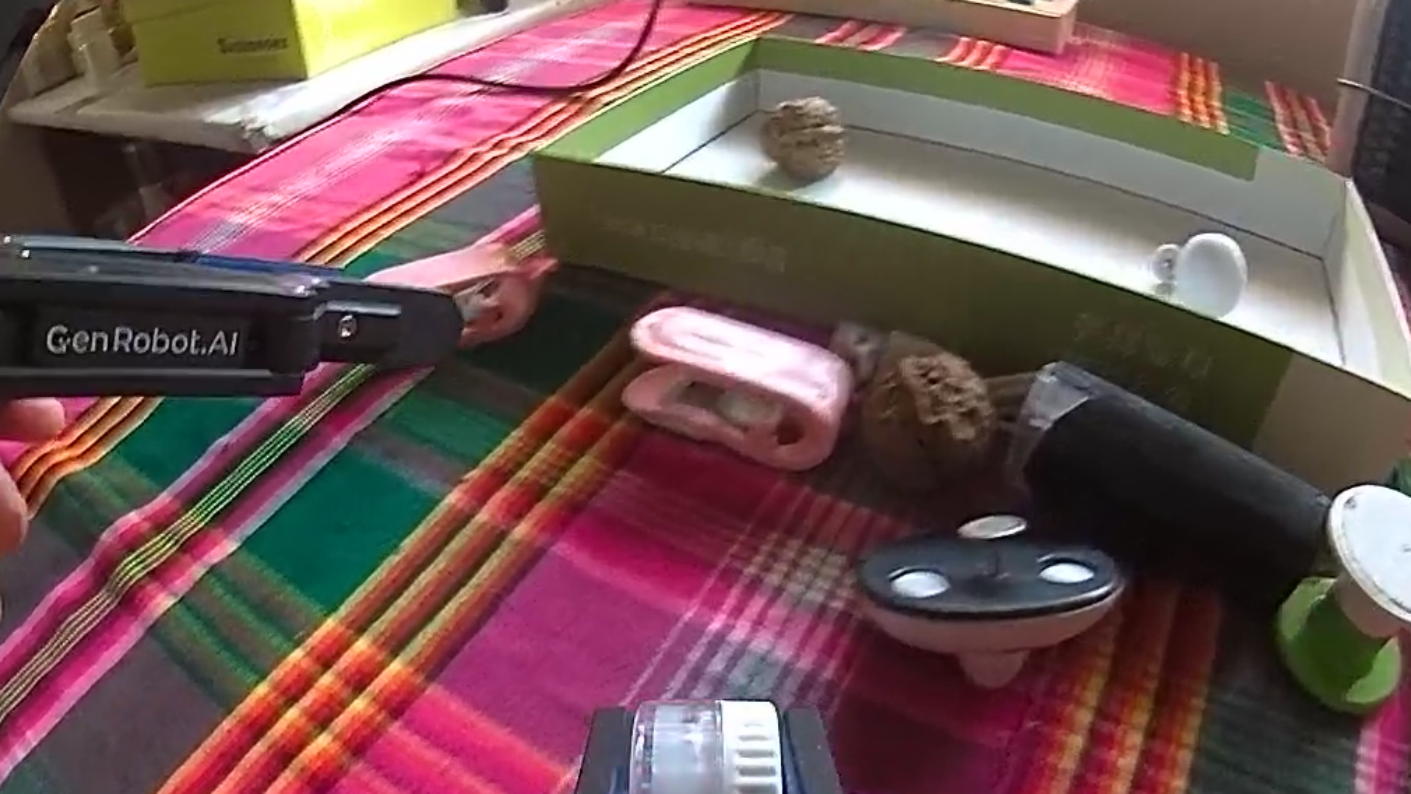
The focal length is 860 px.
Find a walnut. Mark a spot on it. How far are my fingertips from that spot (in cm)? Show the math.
Where the fingertips would meet: at (703, 755), depth ≈ 12.9 cm
Walnut: at (926, 414), depth ≈ 16.2 cm
Forward = object depth - fingertip depth = 16.2 - 12.9 = 3.3 cm
Right of the fingertips ≈ 4.4 cm
Down from the fingertips ≈ -5.7 cm
Straight-line distance = sqrt(forward^2 + right^2 + down^2) = sqrt(3.3^2 + 4.4^2 + (-5.7)^2) = 7.9 cm
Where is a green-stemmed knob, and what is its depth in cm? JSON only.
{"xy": [1373, 580], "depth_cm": 11.3}
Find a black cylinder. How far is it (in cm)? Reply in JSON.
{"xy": [1164, 498], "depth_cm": 14.7}
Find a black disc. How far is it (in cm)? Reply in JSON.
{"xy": [988, 592], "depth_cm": 13.0}
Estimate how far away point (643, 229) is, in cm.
22.3
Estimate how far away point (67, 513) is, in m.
0.186
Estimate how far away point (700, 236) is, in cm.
21.4
